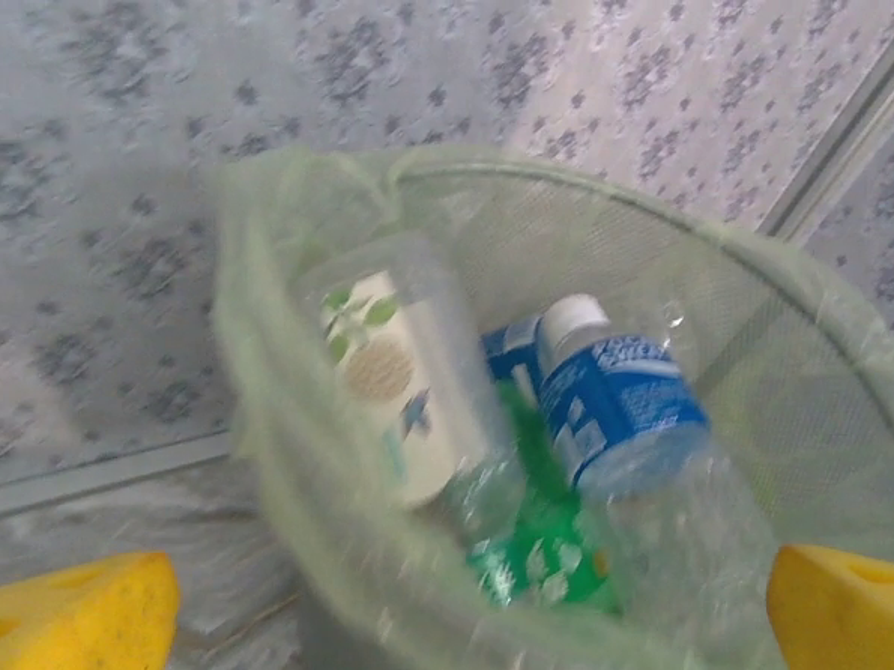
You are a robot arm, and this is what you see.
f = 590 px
(1) Moving from the white leaf-printed label @ column 401, row 374 to the green bottle @ column 537, row 564, does the horizontal pixel coordinate increase?
Solution: yes
(2) If the green bottle @ column 537, row 564 is handed over to where the white leaf-printed label @ column 401, row 374 sits, which way does it travel in the image, left or right?
Solution: left
(3) Cropping slivers off the image's lower edge, which object is lost sooner, the white leaf-printed label @ column 401, row 374 or the green bottle @ column 537, row 564?
Solution: the green bottle
